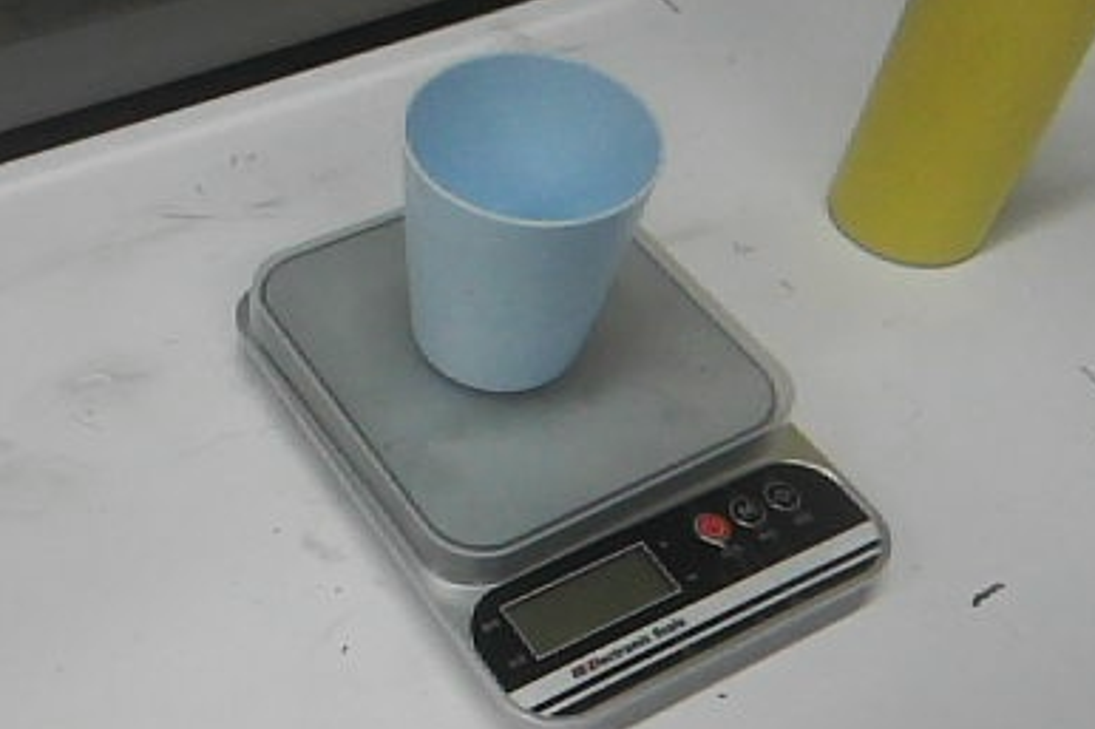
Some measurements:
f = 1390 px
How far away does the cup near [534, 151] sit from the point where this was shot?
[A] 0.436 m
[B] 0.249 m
A

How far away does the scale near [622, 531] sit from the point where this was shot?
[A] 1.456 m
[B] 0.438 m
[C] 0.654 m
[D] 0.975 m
B

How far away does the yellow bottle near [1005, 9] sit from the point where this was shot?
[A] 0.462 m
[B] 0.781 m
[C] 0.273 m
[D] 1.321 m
A

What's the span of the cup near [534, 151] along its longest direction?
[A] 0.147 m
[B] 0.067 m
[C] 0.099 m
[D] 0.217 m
C

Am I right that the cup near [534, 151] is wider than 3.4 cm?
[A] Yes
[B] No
A

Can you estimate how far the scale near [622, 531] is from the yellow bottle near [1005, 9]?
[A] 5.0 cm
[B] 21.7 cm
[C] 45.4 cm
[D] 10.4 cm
B

